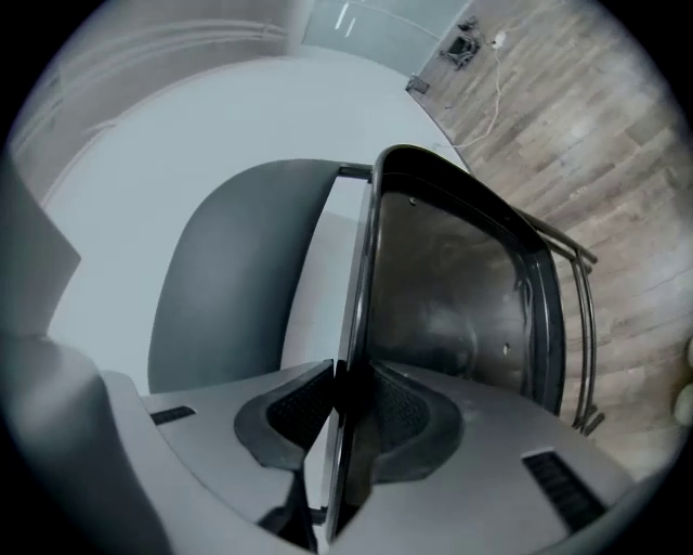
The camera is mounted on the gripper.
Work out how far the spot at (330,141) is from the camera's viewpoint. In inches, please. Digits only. 14.2
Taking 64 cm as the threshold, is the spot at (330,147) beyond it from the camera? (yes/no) no
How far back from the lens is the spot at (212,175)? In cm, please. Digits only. 22.0
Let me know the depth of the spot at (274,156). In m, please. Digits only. 0.281
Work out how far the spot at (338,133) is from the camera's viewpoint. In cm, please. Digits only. 38.9
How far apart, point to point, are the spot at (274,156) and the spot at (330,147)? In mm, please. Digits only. 151
